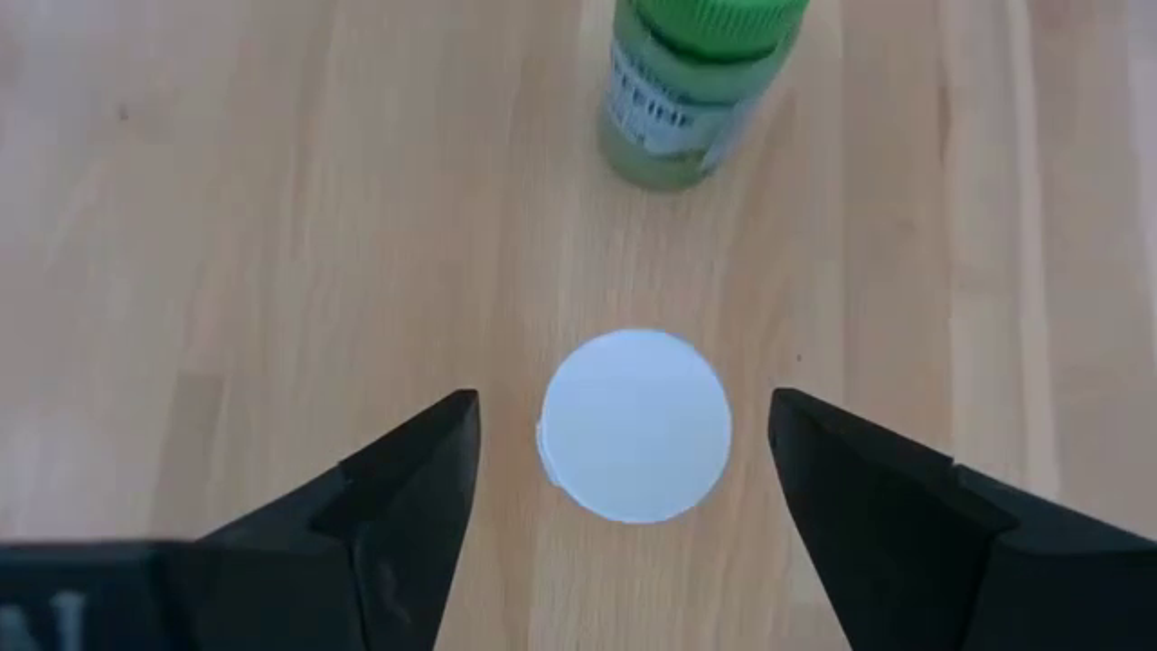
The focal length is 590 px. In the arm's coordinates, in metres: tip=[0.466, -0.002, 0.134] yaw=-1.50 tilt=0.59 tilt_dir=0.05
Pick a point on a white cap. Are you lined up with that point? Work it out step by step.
White cap: pixel (637, 413)
Spot straight below the gripper: (621, 432)
Gap right in the picture ≈ 0.004 m
Gap up in the picture ≈ 0.004 m
Picture right, in the arm's axes = (cos(yaw), sin(yaw)) = (cos(-1.50), sin(-1.50)) = (0.071, -0.997)
Picture up, in the arm's axes = (-sin(yaw), cos(yaw)) = (0.997, 0.071)
Move = gap right × picture right + gap up × picture up = 0.004 × (0.071, -0.997) + 0.004 × (0.997, 0.071) = (0.004, -0.004) m
Target = tip + move = (0.466, -0.002) + (0.004, -0.004) = (0.470, -0.006) m
Distance to move = √(0.004² + (-0.004)²) = 0.006 m
Lined up (within 0.02 m)? 0.006 < 0.02, so yes
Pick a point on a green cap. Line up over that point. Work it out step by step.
Green cap: pixel (725, 28)
Spot straight below the gripper: (621, 432)
Gap right in the picture ≈ 0.025 m
Gap up in the picture ≈ 0.093 m
Picture right, in the arm's axes = (cos(yaw), sin(yaw)) = (cos(-1.50), sin(-1.50)) = (0.071, -0.997)
Picture up, in the arm's axes = (-sin(yaw), cos(yaw)) = (0.997, 0.071)
Move = gap right × picture right + gap up × picture up = 0.025 × (0.071, -0.997) + 0.093 × (0.997, 0.071) = (0.094, -0.018) m
Target = tip + move = (0.466, -0.002) + (0.094, -0.018) = (0.560, -0.020) m
Distance to move = √(0.094² + (-0.018)²) = 0.096 m
Lined up to begin with (within 0.02 m)? 0.096 ≥ 0.02, so no
